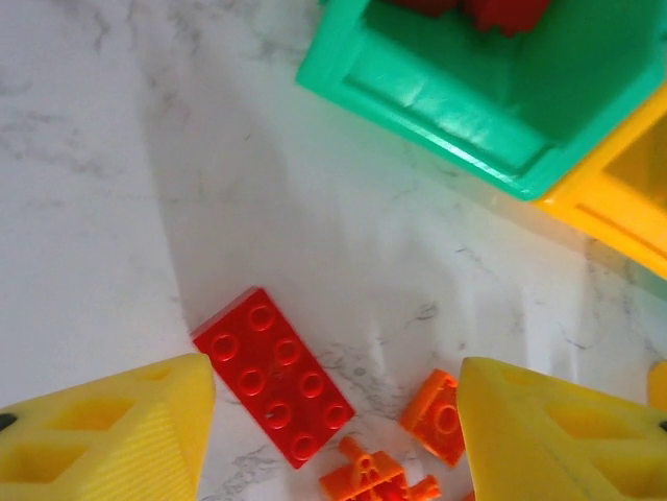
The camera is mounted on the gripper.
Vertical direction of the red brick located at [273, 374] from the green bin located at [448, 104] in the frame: down
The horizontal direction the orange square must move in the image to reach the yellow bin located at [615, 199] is right.
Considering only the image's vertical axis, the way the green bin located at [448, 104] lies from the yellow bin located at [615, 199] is up.
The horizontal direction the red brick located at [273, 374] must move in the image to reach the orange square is right.
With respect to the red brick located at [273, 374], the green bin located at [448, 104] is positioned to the right in the frame.
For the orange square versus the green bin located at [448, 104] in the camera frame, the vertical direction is down.
